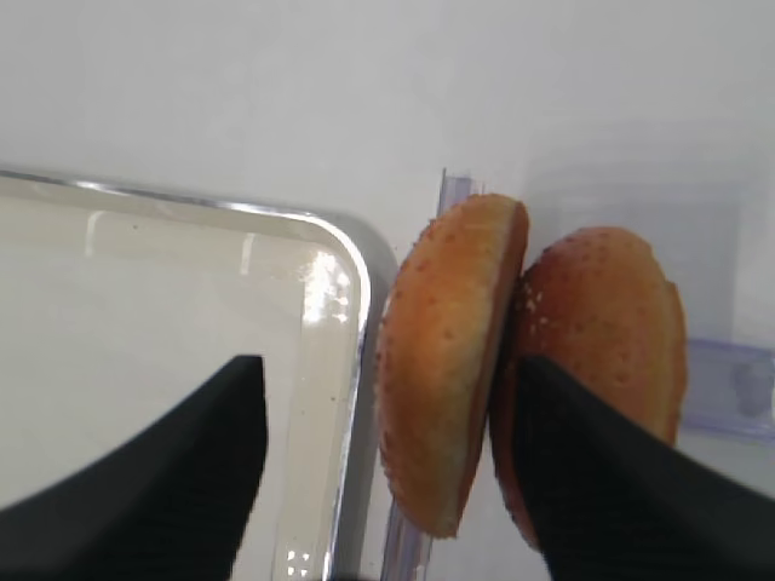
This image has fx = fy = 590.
### Is the gripper pointing at the bun at (448, 303) tightly enough, meaning within 0.8cm?
No

